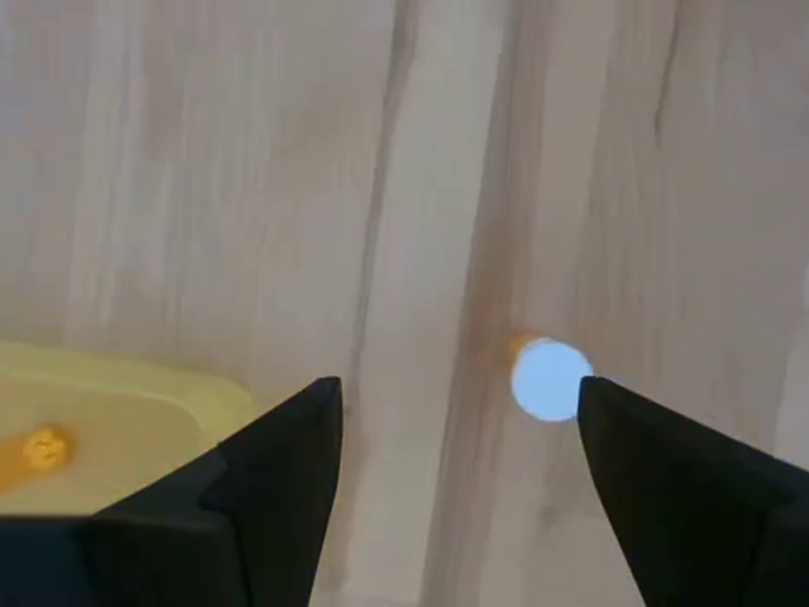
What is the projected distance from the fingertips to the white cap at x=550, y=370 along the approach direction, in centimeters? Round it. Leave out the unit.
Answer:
6
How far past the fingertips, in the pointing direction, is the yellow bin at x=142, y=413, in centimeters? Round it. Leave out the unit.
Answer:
13
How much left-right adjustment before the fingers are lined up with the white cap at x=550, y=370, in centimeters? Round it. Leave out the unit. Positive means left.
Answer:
-3
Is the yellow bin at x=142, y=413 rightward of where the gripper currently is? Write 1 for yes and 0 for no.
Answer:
0
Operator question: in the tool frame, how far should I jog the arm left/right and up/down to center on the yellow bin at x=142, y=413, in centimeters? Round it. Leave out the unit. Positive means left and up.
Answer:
[14, -8]
